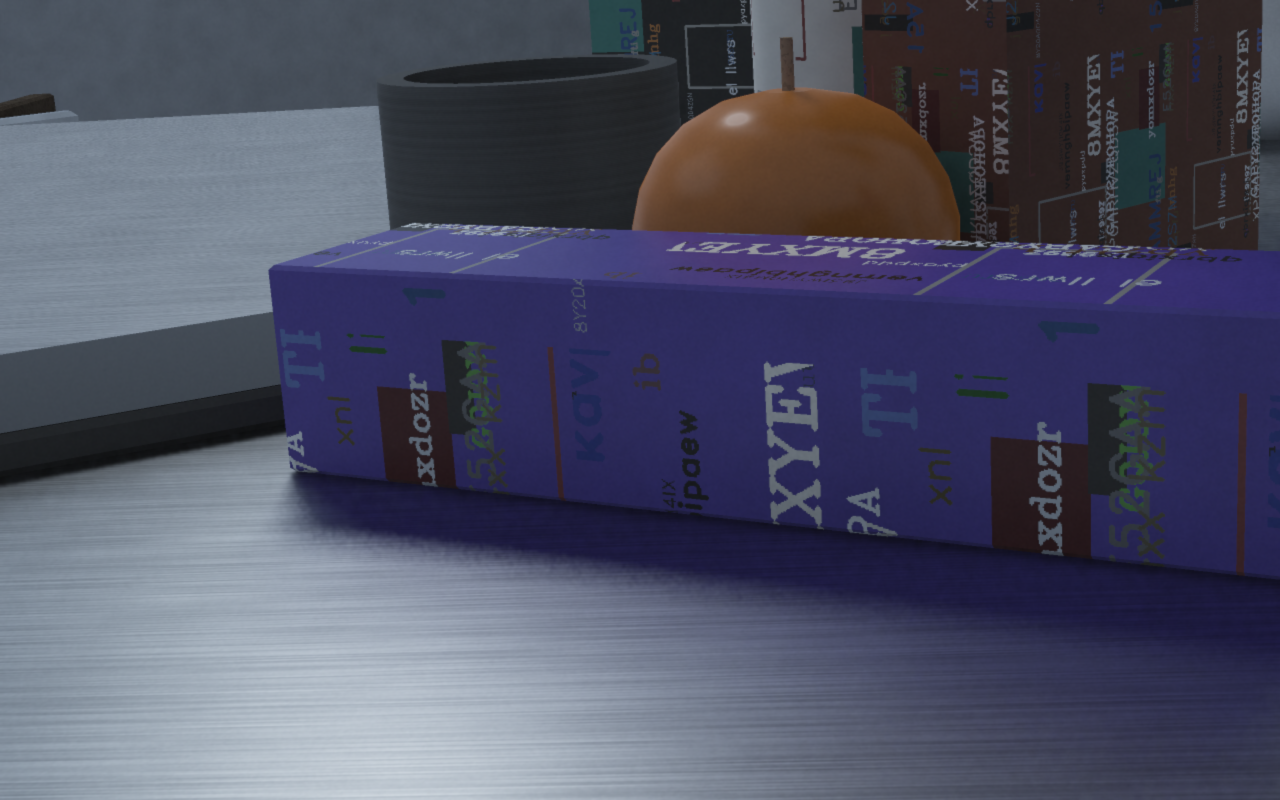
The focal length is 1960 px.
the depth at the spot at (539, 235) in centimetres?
about 36.4cm

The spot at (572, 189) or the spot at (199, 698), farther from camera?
the spot at (572, 189)

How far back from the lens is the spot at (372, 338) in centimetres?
about 34.3cm

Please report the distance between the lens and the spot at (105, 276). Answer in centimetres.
about 57.1cm

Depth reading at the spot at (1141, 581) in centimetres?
about 27.9cm

